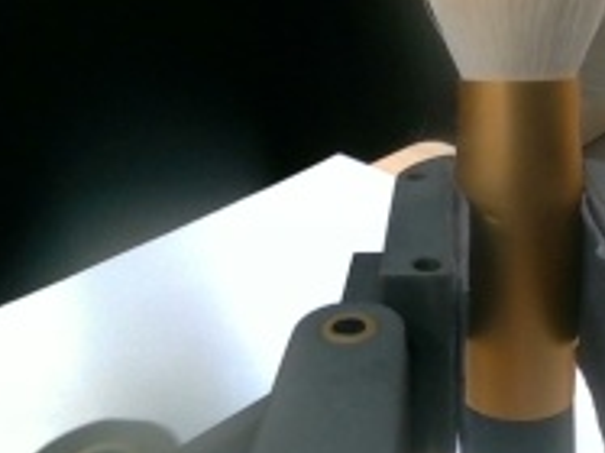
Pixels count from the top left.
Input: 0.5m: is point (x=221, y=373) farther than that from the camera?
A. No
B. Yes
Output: A
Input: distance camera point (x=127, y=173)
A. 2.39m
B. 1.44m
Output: B
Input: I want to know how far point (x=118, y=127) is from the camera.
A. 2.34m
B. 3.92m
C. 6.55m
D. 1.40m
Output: D
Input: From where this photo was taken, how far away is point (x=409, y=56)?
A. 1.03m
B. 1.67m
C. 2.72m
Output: B
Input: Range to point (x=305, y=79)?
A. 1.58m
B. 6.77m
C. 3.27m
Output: A
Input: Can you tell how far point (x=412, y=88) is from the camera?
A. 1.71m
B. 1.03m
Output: A
